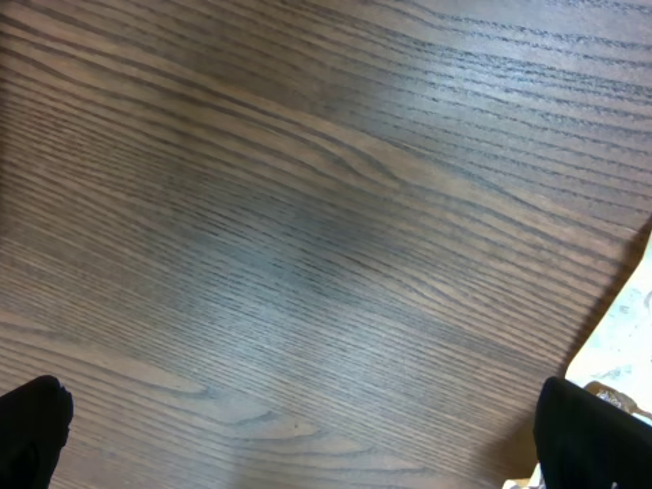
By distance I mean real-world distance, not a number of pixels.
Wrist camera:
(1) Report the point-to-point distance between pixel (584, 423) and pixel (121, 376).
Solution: Approx. 23.3 cm.
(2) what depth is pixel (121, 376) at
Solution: Approx. 24.1 cm.
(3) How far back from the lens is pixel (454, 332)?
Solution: Approx. 21.5 cm.
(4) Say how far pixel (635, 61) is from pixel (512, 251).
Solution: Approx. 8.3 cm.
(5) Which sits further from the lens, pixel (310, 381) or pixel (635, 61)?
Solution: Pixel (310, 381).
